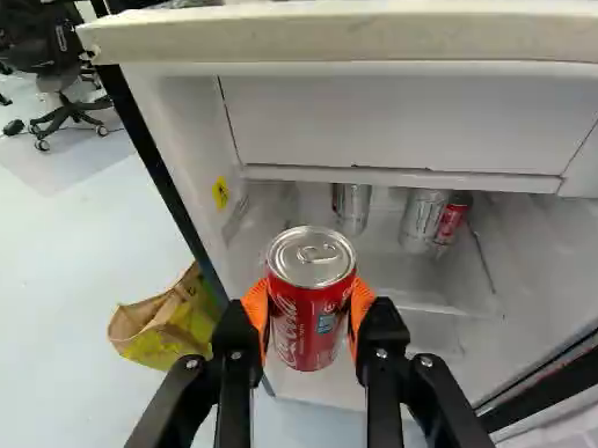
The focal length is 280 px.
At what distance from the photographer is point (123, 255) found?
114.2cm

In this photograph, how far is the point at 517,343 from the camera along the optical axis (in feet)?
1.26

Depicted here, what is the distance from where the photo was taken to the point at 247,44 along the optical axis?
0.17 m

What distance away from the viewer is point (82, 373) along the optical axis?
0.79 m

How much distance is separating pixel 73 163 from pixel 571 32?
2.23 meters

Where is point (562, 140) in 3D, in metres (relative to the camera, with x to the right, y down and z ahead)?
(0.227, -0.072, 0.234)

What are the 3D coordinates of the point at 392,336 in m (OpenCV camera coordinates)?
(0.044, 0.054, 0.127)

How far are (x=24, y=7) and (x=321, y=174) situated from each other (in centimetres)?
241.2

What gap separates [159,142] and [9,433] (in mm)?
1008

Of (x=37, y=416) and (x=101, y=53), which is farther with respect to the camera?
(x=37, y=416)

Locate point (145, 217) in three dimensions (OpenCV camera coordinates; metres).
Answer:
(-0.712, -0.029, 1.319)

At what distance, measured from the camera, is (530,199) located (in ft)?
1.24

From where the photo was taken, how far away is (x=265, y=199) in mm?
430

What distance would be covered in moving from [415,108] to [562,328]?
31.3 cm

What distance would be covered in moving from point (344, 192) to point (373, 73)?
0.37 meters

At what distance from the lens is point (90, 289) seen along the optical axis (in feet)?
3.36

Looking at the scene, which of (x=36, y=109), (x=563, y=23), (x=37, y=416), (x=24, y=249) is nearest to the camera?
(x=563, y=23)

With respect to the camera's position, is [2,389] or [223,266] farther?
[2,389]

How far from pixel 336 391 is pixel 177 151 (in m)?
0.69

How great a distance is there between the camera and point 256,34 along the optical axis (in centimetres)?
16.1

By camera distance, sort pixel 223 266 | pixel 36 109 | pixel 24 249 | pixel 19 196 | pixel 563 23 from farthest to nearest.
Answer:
pixel 36 109, pixel 19 196, pixel 24 249, pixel 223 266, pixel 563 23

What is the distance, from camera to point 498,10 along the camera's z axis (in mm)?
136
